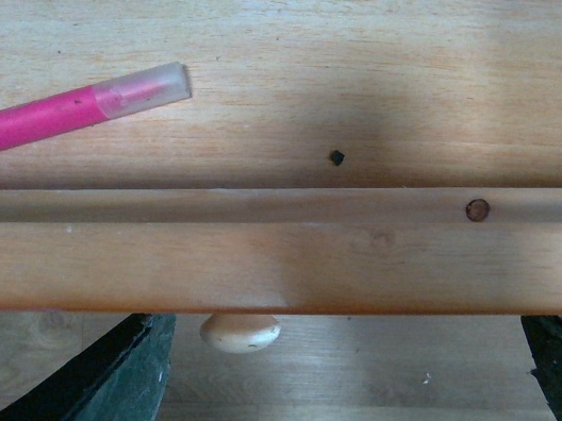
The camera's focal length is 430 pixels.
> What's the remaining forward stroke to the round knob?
Around 0.012 m.
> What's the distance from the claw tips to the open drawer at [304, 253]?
Around 0.037 m.
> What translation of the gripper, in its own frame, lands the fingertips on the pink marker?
0.097 m left, 0.020 m up and 0.080 m forward.
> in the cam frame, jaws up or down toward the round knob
Down.
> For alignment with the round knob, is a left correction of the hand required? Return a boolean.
True
